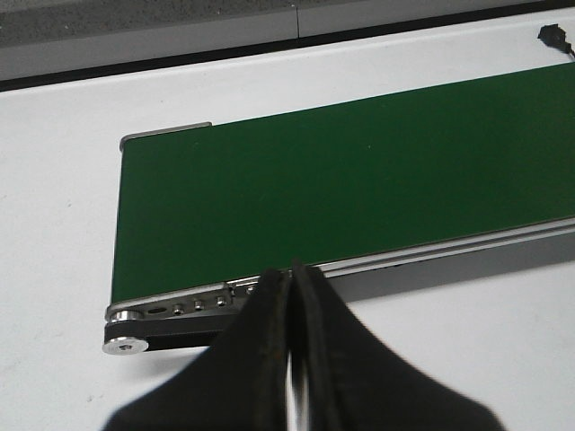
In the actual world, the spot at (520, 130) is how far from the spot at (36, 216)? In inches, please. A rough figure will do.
about 17 in
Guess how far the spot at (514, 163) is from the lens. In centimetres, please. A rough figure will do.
about 33 cm
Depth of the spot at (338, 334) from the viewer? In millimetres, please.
about 78 mm
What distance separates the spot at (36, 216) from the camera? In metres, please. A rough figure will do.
about 0.42 m
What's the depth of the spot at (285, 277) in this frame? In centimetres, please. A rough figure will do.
about 10 cm
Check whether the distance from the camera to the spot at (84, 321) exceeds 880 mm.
no
